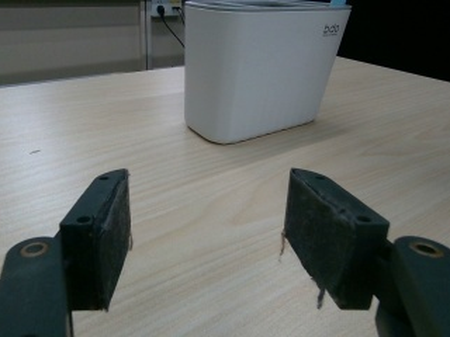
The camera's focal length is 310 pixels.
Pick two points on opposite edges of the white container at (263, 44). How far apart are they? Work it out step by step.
Real size ≈ 14.1 cm
Edges: (186, 70), (330, 72)
Size in the image = sqrt((330 - 186)^2 + (72 - 70)^2) = 144 px
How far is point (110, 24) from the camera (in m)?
1.436
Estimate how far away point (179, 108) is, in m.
0.352
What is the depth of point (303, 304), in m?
0.147
